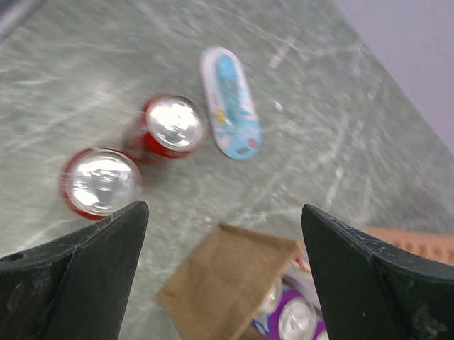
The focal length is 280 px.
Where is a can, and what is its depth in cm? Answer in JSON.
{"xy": [101, 180], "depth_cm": 22.6}
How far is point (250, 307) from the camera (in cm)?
24.7
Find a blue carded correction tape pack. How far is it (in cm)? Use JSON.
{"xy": [235, 127], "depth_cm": 41.8}
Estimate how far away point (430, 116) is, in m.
0.660
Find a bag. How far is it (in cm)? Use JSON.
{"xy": [220, 287], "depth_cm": 28.3}
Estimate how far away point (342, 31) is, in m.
0.550
